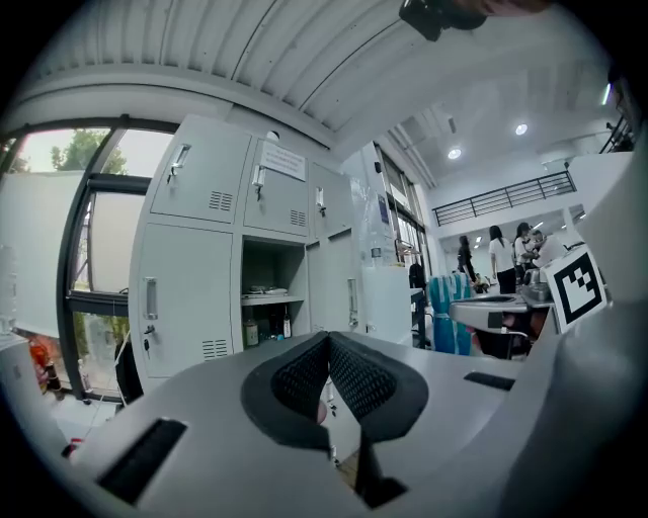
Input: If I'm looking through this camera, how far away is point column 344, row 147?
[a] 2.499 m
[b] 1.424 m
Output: b
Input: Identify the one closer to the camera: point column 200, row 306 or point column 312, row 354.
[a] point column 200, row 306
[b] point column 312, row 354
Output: b
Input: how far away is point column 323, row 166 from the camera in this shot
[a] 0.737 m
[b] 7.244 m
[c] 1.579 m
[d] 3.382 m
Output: a
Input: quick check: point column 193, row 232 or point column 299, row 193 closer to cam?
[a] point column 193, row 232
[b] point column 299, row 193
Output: a
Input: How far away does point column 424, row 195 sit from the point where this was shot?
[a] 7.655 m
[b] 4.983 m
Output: b
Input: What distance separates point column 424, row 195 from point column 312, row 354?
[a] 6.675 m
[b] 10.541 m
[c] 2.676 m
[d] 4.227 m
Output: a
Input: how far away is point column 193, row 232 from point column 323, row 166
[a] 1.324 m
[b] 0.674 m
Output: b
